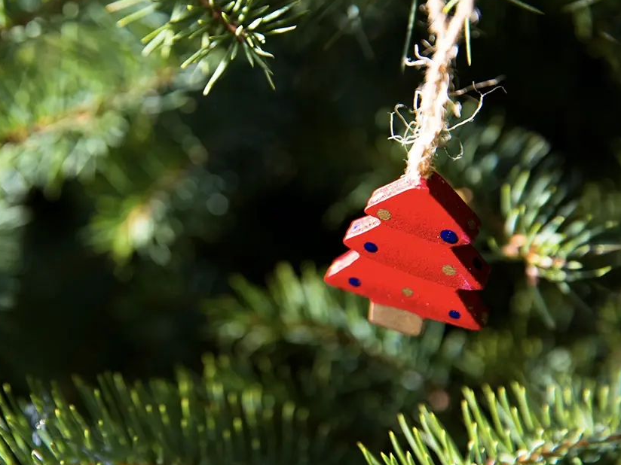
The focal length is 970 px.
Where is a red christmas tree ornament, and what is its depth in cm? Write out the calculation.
Pixel: (415, 257)
Endpoints: (380, 188), (450, 323)
Apparent size = sqrt((450 - 380)^2 + (323 - 188)^2) = 152 px
Actual size ≈ 4.1 cm
Depth = focal length * actual size / apparent size = 970 * 4.1 / 152 = 26.2 cm
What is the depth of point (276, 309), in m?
0.355
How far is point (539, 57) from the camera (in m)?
0.364
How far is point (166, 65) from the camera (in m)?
0.341
